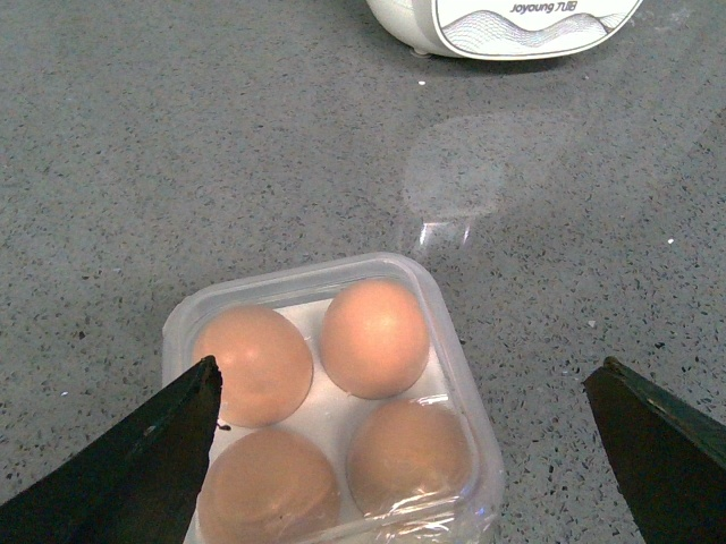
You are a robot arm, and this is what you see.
Operator: sideways offset the brown egg vs gripper
Robot: 0.005 m to the left
Operator: How far forward along the approach axis does the box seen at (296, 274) sit relative to the gripper's fingertips?
Robot: 0.057 m
Operator: How far should the end effector advance along its axis to be level with the brown egg?
Robot: 0.043 m
Operator: how far sideways is the box from the tool tip
Robot: 0.031 m to the left
